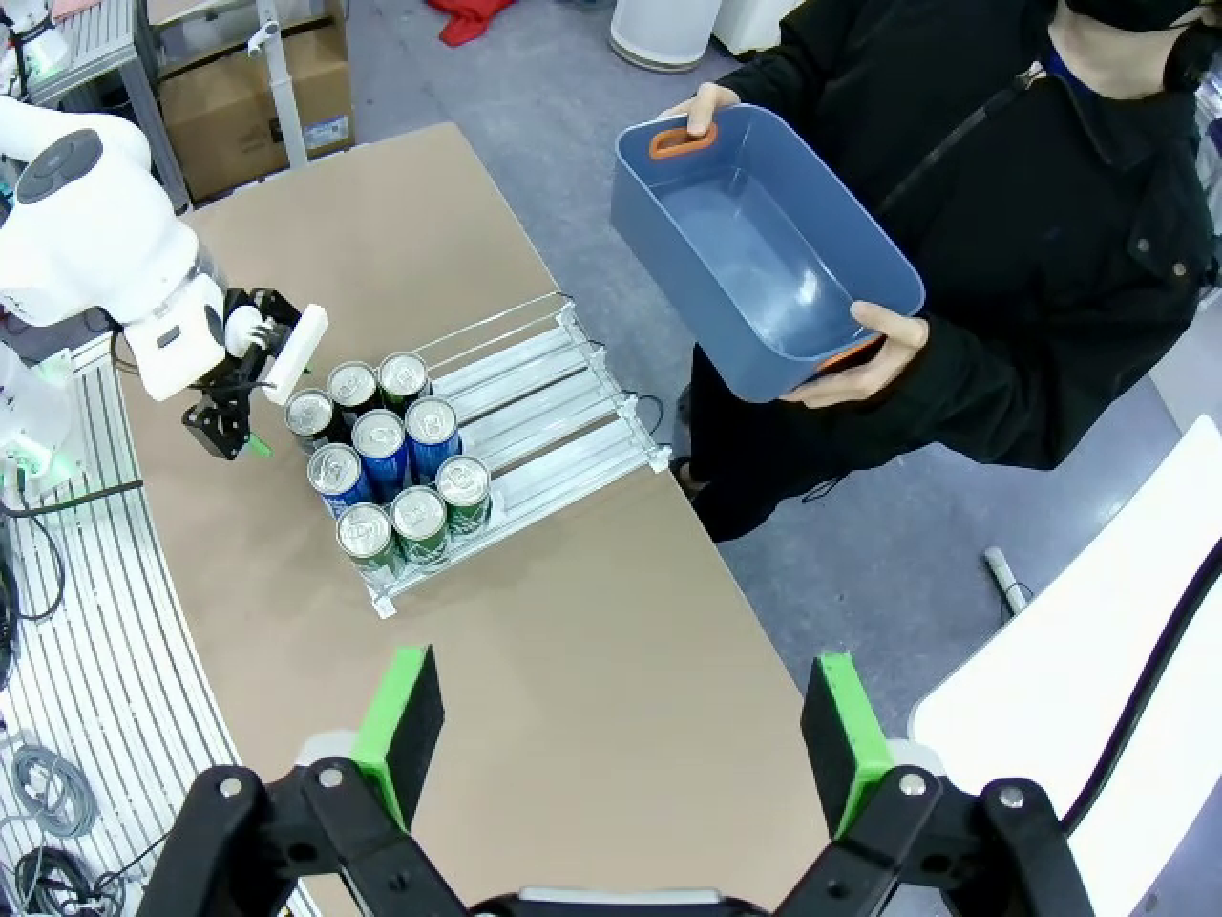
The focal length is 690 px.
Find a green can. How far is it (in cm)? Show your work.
Location: (417, 511)
Edges: (393, 528), (446, 523)
Span in the image = sqrt((446 - 393)^2 + (528 - 523)^2) = 53 px
Real span ≈ 5.0 cm
Depth = focal length * real span / span in the image = 690 * 5.0 / 53 = 65.1 cm
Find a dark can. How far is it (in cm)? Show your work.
Location: (434, 440)
Edges: (410, 443), (459, 434)
Span in the image = sqrt((459 - 410)^2 + (443 - 434)^2) = 50 px
Real span ≈ 4.9 cm
Depth = focal length * real span / span in the image = 690 * 4.9 / 50 = 67.6 cm
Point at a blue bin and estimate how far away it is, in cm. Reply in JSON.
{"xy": [745, 228], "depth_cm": 68.2}
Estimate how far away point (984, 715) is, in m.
0.794
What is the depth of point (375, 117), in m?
2.057
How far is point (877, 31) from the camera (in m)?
0.565
